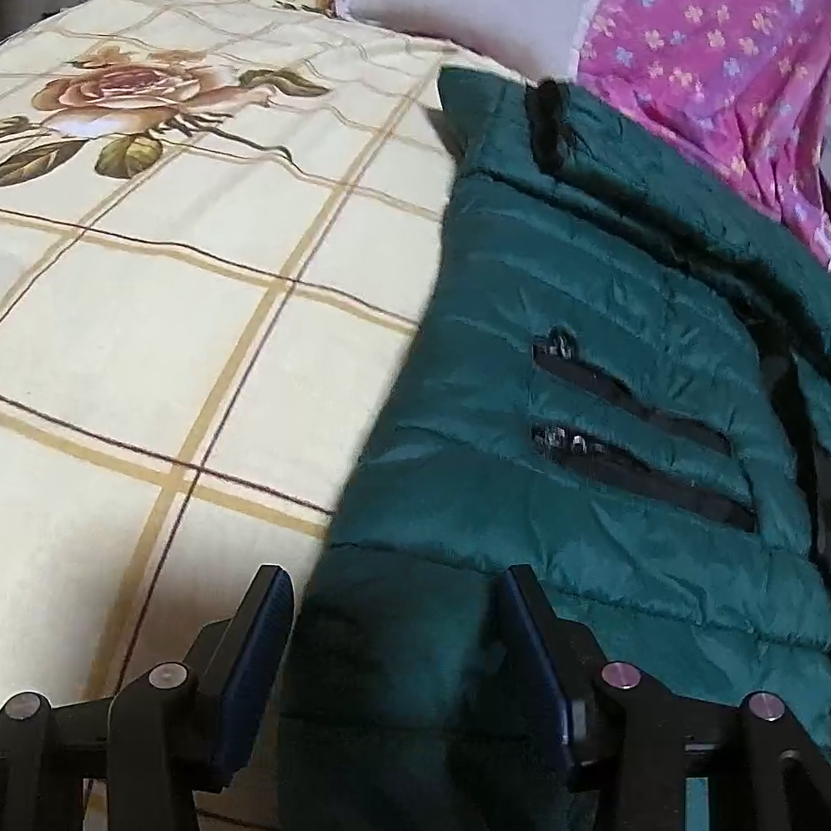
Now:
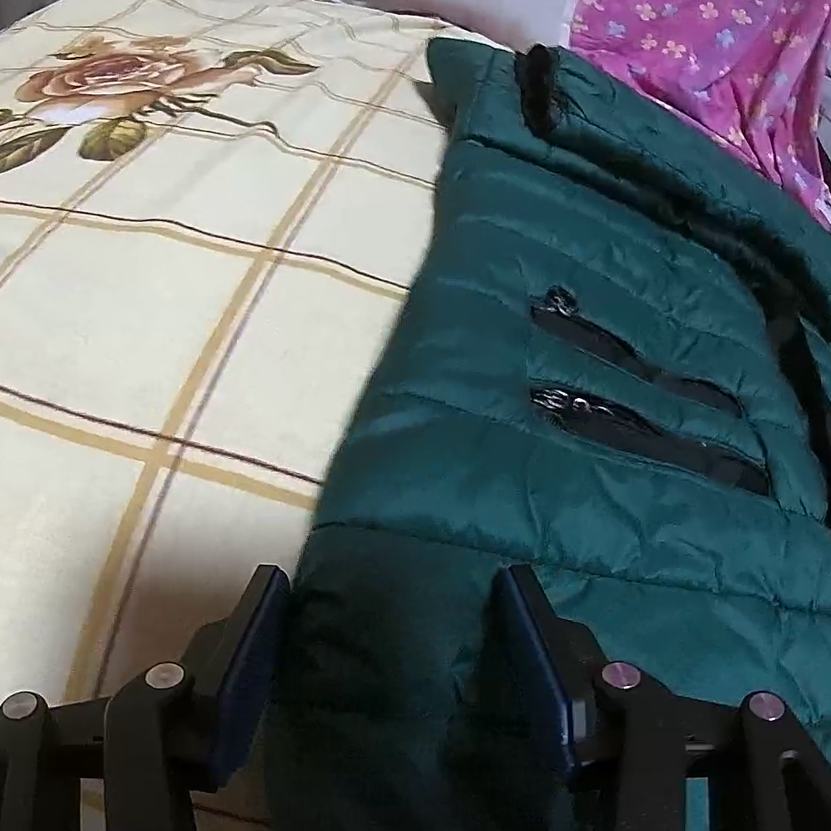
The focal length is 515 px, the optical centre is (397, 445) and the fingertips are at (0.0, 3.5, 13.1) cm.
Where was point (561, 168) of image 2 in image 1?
[567, 205]
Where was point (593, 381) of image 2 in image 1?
[591, 421]
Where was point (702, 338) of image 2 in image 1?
[697, 377]
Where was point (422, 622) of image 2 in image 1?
[426, 638]
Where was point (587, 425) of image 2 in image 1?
[584, 463]
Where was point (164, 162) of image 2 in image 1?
[180, 183]
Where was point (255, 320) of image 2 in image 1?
[269, 350]
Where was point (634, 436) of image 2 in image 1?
[628, 474]
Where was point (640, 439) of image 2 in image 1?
[633, 477]
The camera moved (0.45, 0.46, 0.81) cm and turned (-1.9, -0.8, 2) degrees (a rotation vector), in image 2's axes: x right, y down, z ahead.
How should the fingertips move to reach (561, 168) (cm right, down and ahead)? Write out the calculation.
Same point in image 1: (567, 205)
Lens distortion: too large to triangulate
Depth ≈ 25.1 cm
Right of the camera ≈ 9.3 cm
Down from the camera ≈ -15.7 cm
From the fingertips = (right, down, depth) − fingertips = (9.3, -15.7, 25.1) − (0.0, 3.5, 13.1) = (9.3, -19.2, 12.0) cm
If I closed now, would that point be between the fingertips? no
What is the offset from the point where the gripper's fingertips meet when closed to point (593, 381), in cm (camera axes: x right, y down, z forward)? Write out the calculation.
Same point in image 1: (591, 421)
Lens distortion: too large to triangulate
Depth ≈ 16.7 cm
Right of the camera ≈ 6.7 cm
Down from the camera ≈ -2.2 cm
From the fingertips = (right, down, depth) − fingertips = (6.7, -2.2, 16.7) − (0.0, 3.5, 13.1) = (6.7, -5.7, 3.6) cm
If I closed now, would that point be between the fingertips? no
